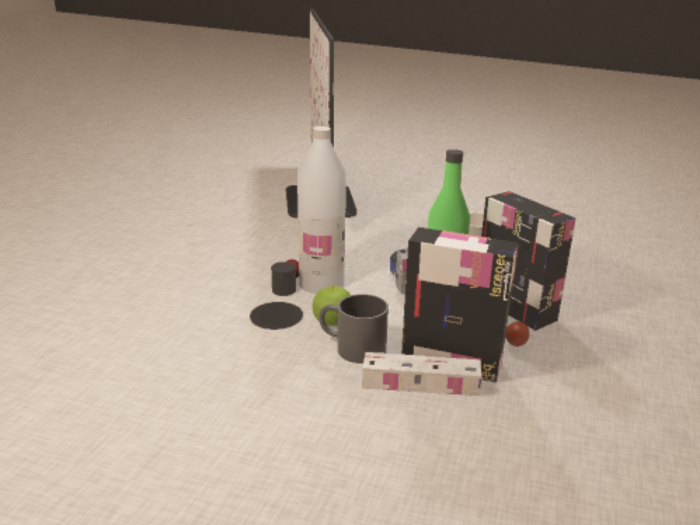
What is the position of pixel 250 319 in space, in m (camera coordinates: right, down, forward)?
(-0.174, 0.100, 1.208)

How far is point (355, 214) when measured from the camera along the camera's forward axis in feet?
5.469

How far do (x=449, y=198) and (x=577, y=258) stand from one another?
474mm

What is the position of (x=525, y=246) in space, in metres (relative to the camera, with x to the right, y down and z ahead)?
(0.309, -0.029, 1.156)

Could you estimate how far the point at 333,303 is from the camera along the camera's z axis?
115.4cm

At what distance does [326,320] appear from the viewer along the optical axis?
116.4cm

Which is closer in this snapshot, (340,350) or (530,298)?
(340,350)

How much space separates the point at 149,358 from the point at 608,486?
2.344ft

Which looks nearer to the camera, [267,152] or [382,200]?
[382,200]

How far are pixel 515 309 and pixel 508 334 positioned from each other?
10.4 centimetres

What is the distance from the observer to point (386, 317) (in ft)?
3.542

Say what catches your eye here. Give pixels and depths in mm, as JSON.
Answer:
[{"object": "cylinder", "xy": [284, 278], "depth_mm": 1274}, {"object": "mug", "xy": [358, 330], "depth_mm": 1062}, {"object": "box", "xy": [458, 296], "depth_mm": 1002}]

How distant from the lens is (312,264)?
1277 mm

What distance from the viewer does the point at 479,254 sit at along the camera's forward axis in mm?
962

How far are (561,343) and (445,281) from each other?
11.67 inches

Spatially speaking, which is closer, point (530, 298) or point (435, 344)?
point (435, 344)

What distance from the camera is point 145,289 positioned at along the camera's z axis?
4.291 feet

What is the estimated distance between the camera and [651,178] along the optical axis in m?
2.017
